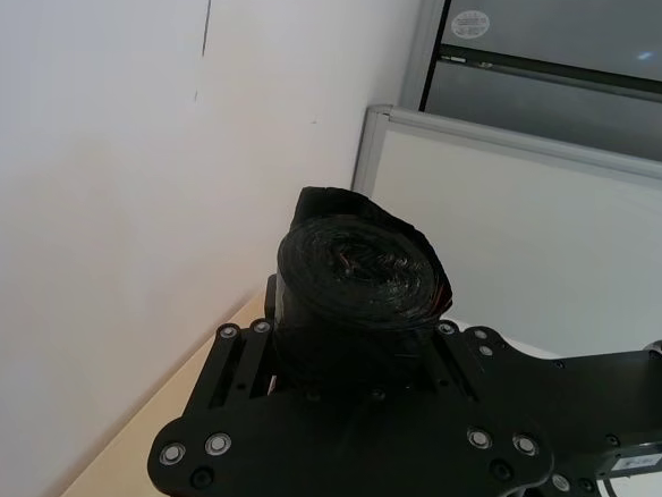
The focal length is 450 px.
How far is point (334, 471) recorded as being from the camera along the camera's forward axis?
0.107 meters

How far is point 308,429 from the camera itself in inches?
4.55

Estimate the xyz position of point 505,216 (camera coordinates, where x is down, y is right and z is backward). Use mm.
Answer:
(-52, 282, -728)

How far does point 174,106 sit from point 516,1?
3.210 feet

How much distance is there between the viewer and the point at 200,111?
26.9cm

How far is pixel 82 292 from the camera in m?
0.223

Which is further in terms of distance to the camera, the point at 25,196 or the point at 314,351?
the point at 25,196

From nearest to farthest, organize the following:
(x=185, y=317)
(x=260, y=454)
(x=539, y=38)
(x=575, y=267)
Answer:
(x=260, y=454), (x=185, y=317), (x=575, y=267), (x=539, y=38)

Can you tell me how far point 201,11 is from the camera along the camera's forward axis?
0.777 feet

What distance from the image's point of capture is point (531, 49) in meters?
0.985

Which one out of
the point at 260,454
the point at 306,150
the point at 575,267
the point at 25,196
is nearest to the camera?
the point at 260,454

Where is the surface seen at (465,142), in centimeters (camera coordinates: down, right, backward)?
(-16.7, 21.1, -70.6)

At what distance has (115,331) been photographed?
0.862 ft

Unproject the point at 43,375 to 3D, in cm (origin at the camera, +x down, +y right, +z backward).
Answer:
(6.3, -14.3, -21.7)

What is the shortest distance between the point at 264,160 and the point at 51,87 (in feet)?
0.731

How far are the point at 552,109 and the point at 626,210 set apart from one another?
424 millimetres

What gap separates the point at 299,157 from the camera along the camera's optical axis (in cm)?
46.6

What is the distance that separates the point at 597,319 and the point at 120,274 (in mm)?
756

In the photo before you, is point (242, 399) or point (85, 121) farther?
point (85, 121)

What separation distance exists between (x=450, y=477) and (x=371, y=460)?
0.020 metres

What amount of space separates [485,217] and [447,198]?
0.070 m

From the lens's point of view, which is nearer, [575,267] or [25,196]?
[25,196]

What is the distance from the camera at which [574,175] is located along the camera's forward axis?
0.684 m
